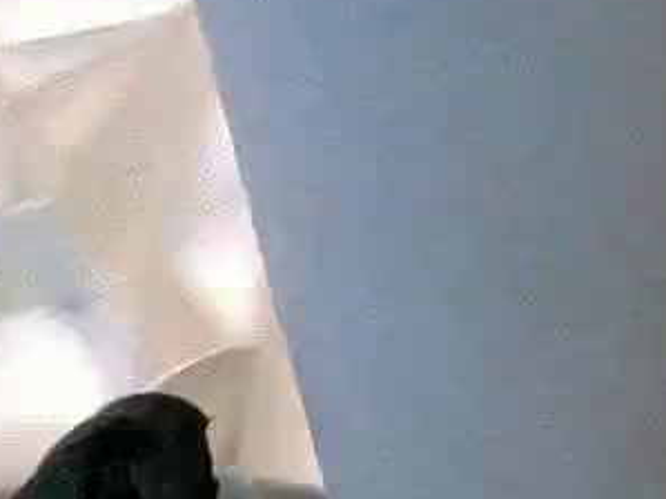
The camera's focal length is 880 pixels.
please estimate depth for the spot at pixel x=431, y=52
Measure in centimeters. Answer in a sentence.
The estimated depth of the spot at pixel x=431, y=52 from the camera is 6.0 centimeters.

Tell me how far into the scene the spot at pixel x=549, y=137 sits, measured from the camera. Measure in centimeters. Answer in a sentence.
The estimated depth of the spot at pixel x=549, y=137 from the camera is 6.1 centimeters.

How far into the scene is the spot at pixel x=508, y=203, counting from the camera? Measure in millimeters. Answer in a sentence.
The spot at pixel x=508, y=203 sits 63 millimeters from the camera.

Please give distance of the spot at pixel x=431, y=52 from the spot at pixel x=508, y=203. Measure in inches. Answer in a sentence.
The segment joining the spot at pixel x=431, y=52 and the spot at pixel x=508, y=203 has a length of 0.5 inches.

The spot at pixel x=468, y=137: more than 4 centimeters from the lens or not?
Yep

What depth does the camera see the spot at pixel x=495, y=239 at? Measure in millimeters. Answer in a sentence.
From the lens, the spot at pixel x=495, y=239 is about 64 millimeters away.

